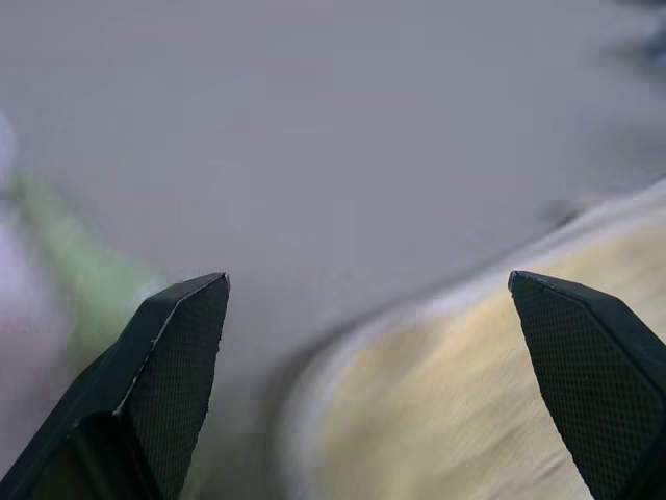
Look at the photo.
Camera distance of point 626,204?
9.3 inches
Checking: how far is point 130,470 from my camera right now?
2.4 inches
Tell me how far into the scene point 616,432 sits, measured from the camera.
2.6 inches
Of point 425,376 and point 185,434, which sits deeper in the scene?
point 425,376
distance from camera to point 339,444?
5.6 inches
Depth estimate for point 414,448, please.
5.5 inches
